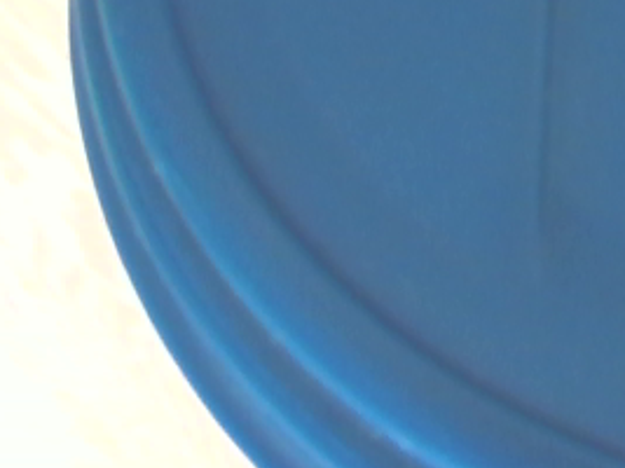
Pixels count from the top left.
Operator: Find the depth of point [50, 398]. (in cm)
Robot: Approximately 51.6 centimetres.
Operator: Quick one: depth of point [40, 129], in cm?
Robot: Approximately 43.9 centimetres.
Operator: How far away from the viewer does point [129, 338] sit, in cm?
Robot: Approximately 50.2 centimetres.
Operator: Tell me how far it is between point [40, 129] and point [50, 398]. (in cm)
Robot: Approximately 11.7 centimetres.
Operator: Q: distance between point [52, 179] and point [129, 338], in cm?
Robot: Approximately 7.5 centimetres.
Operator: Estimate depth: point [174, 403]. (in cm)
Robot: Approximately 52.6 centimetres.
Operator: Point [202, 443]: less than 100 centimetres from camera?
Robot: Yep.
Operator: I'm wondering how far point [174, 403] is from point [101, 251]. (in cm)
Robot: Approximately 7.8 centimetres.
